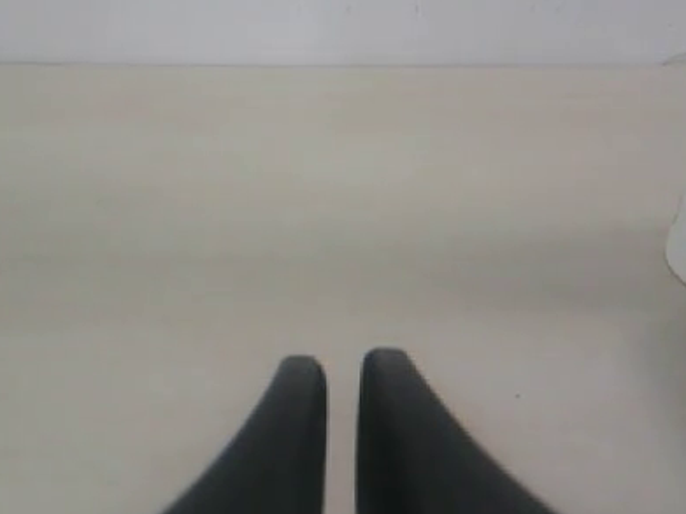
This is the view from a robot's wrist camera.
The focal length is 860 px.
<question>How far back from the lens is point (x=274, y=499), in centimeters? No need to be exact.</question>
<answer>8 centimeters</answer>
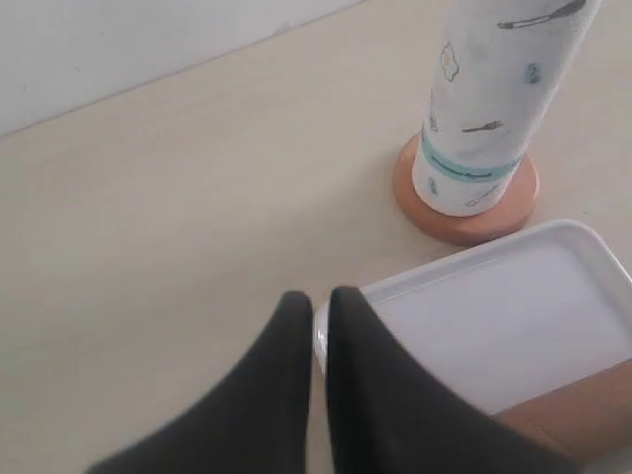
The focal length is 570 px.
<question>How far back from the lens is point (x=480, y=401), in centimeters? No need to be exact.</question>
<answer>43 centimeters</answer>
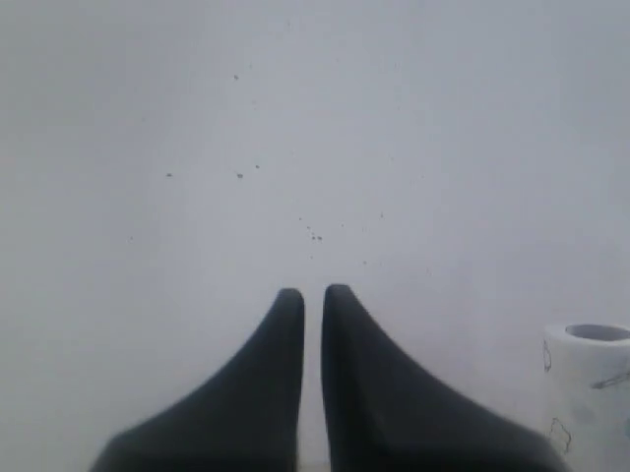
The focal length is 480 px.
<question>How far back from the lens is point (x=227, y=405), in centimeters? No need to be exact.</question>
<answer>7 centimeters</answer>
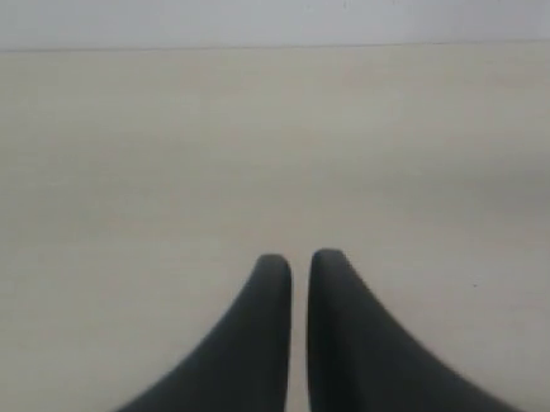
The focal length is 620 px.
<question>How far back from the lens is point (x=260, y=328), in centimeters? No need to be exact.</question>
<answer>9 centimeters</answer>
